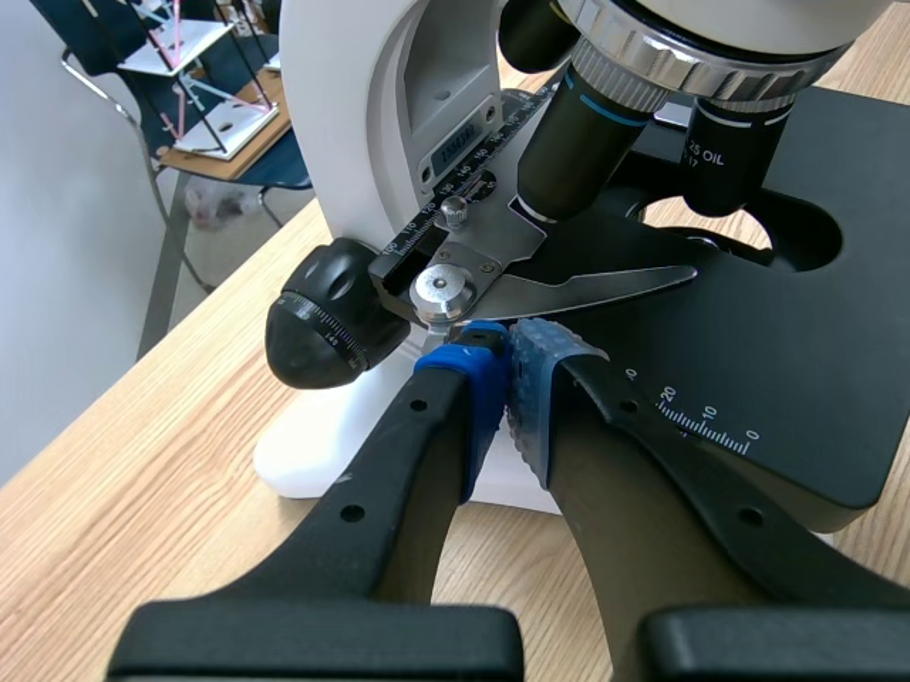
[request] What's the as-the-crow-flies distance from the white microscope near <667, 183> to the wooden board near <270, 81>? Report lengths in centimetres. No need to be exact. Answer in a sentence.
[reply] That's roughly 119 cm.
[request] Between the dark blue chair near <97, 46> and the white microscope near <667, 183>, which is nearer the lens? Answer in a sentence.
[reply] The white microscope is closer.
